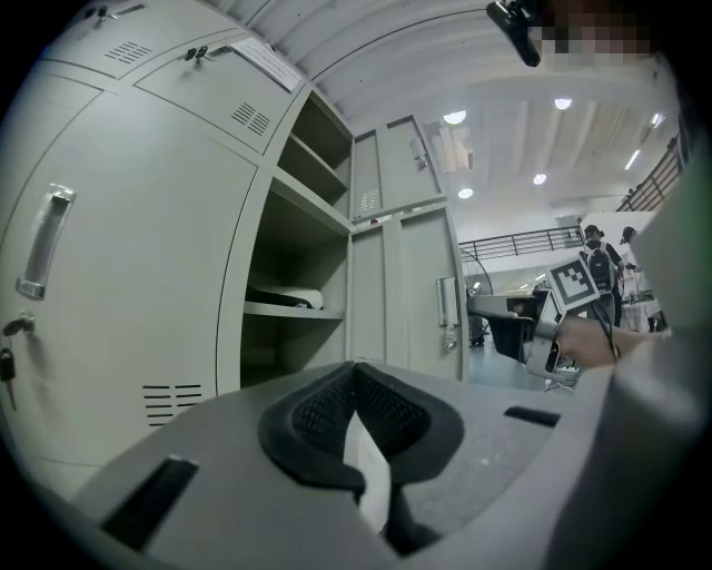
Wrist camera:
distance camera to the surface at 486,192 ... 429.1 centimetres
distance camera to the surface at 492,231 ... 467.3 centimetres
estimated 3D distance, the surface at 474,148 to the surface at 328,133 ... 486.1 centimetres
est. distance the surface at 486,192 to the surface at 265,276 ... 666.2 centimetres
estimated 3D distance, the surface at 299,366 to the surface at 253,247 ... 45.8 centimetres
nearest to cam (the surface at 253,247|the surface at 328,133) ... the surface at 253,247
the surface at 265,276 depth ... 60.0 centimetres
